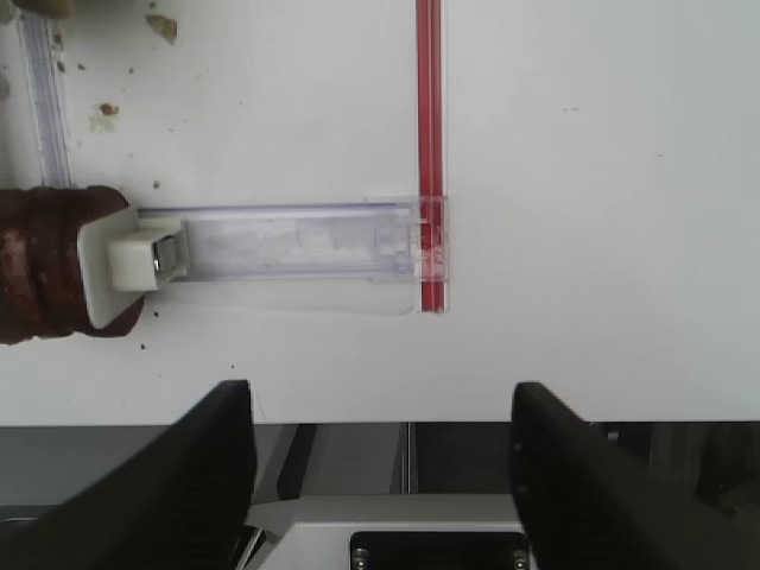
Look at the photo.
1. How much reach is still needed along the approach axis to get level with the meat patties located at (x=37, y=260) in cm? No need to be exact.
10
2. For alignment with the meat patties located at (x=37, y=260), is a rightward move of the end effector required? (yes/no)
No.
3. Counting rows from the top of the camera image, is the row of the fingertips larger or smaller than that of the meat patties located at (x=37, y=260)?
Larger.
